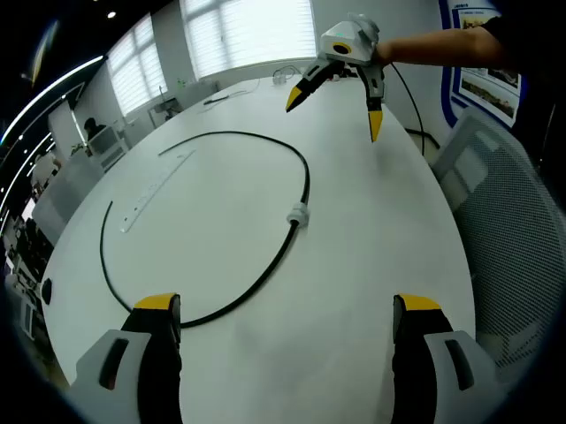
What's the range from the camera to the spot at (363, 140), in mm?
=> The spot at (363, 140) lies at roughly 425mm from the camera.
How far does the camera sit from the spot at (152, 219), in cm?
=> Relative to the camera, the spot at (152, 219) sits at a depth of 35.1cm.
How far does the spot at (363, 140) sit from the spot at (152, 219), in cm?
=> A straight line from the spot at (152, 219) to the spot at (363, 140) would be 54.8cm long.
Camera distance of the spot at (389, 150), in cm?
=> Measured from the camera, the spot at (389, 150) is 37.2cm away.
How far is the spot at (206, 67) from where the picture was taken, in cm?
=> Along the camera's viewing axis, the spot at (206, 67) is 198.9cm out.
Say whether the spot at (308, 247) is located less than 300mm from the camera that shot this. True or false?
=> True
